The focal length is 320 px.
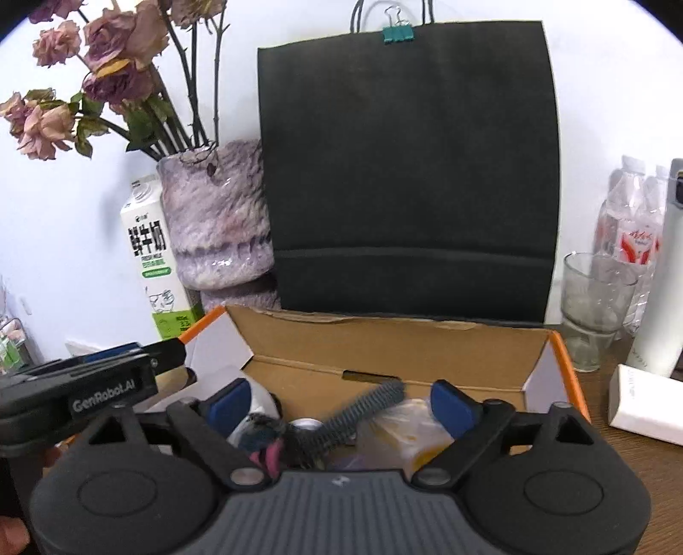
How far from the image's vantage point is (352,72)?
0.21 m

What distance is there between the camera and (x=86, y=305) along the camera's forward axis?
0.64 metres

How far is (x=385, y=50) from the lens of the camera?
0.642ft

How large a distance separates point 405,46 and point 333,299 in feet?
0.79

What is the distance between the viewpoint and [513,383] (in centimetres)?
25.5

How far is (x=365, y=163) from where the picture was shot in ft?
0.79

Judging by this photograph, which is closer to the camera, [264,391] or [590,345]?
[264,391]

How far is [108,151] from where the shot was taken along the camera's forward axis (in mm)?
410

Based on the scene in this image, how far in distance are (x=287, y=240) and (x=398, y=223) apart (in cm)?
10.2

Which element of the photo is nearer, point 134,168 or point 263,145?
point 263,145

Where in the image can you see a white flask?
[666, 273]

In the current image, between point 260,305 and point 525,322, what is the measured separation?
27.7cm

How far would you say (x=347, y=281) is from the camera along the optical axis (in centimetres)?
28.9

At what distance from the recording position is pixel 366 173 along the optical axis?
246mm

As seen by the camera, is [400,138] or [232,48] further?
[232,48]

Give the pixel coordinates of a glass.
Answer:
[598,308]

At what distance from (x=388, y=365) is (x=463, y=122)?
0.732ft

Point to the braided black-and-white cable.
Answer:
(359, 410)

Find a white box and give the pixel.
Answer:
(645, 410)

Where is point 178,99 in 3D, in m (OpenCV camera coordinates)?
(-0.232, -0.294, 0.332)

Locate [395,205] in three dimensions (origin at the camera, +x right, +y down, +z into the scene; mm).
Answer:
(43, -84, 250)
